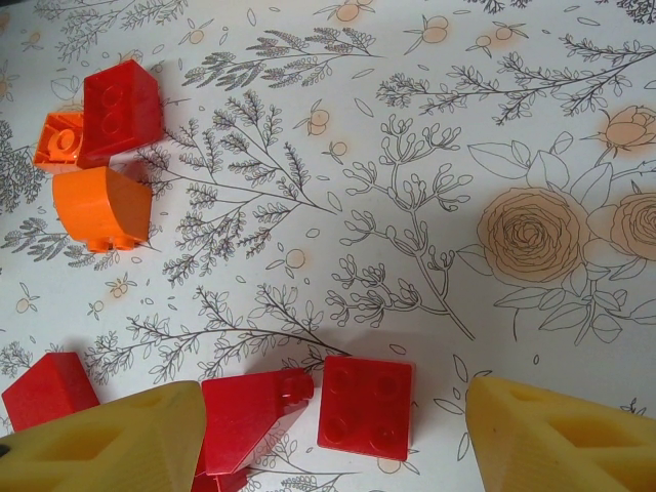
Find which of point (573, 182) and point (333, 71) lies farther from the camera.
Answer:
point (333, 71)
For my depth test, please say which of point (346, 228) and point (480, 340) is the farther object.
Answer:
point (346, 228)
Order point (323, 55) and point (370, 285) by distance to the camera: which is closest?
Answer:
point (370, 285)
